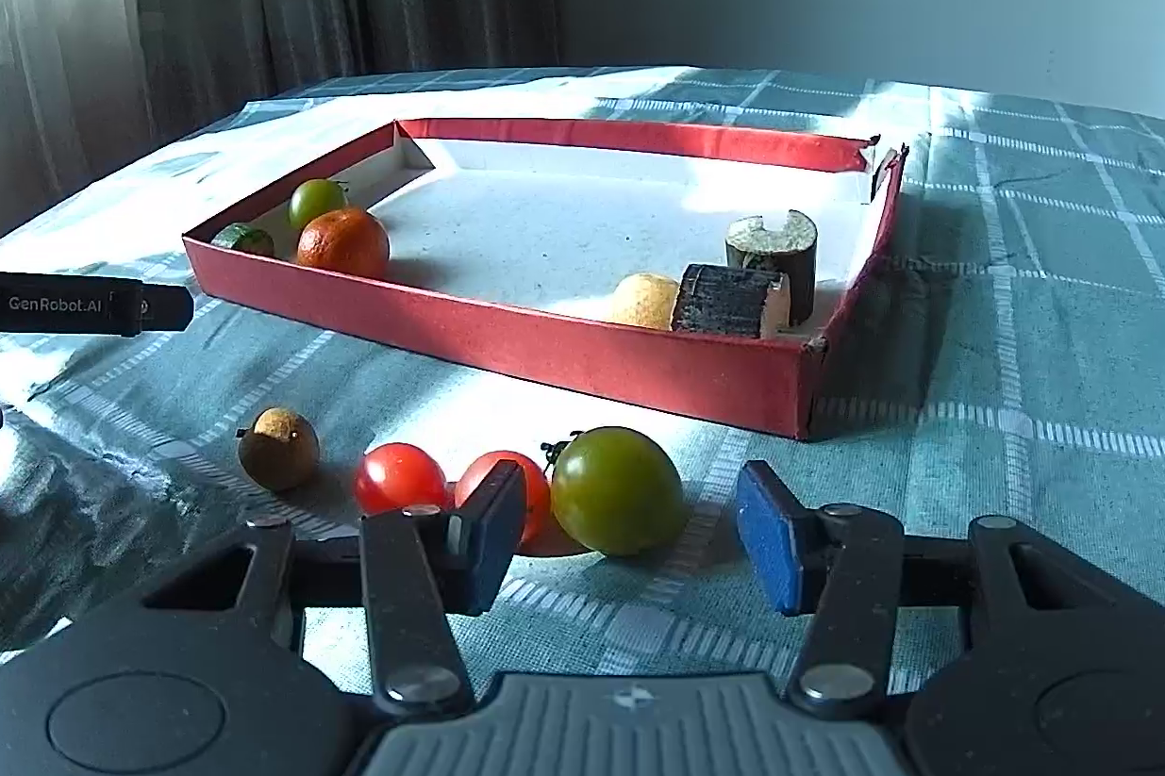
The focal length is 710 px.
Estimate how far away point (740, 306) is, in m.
0.226
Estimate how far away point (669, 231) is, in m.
0.343
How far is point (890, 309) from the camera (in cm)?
27.1
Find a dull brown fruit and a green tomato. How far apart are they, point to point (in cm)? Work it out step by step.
Dull brown fruit: pixel (279, 447), depth ≈ 19.6 cm
Green tomato: pixel (615, 489), depth ≈ 16.4 cm
Offset across the image ≈ 10.5 cm
Depth offset = 19.6 − 16.4 = 3.2 cm
Distance = √(offset across the image² + depth offset²) = √(10.5² + 3.2²) = 11.0 cm
